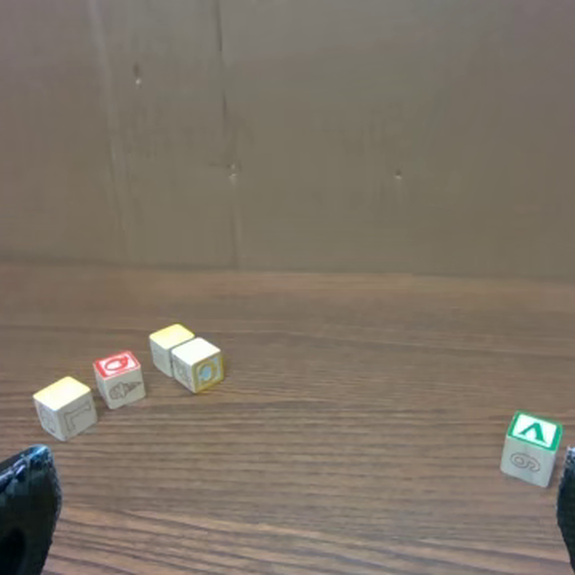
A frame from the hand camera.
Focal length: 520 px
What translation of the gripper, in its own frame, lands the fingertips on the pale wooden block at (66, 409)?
172 millimeters to the left, 162 millimeters down, 224 millimeters forward
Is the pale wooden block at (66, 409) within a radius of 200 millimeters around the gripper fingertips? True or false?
false
